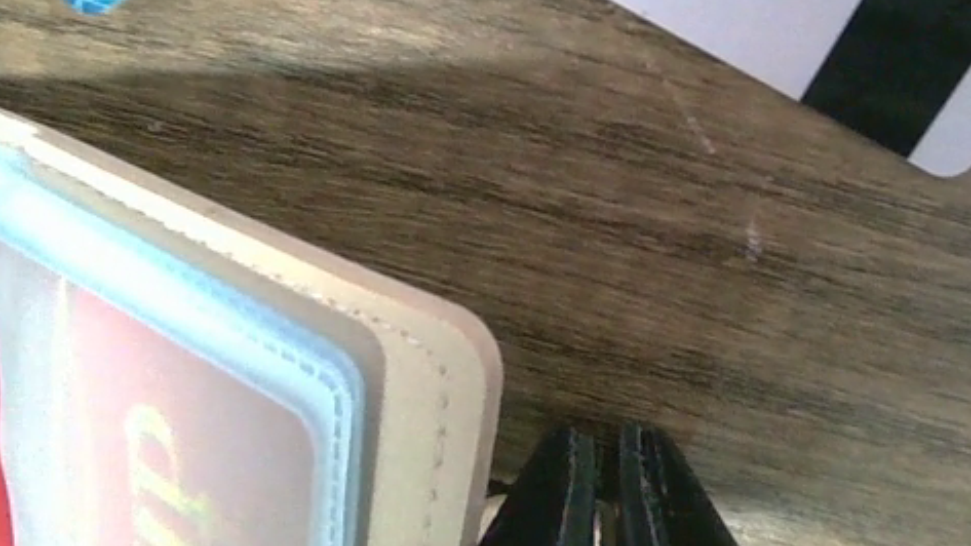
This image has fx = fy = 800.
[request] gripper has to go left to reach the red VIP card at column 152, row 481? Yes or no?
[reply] yes
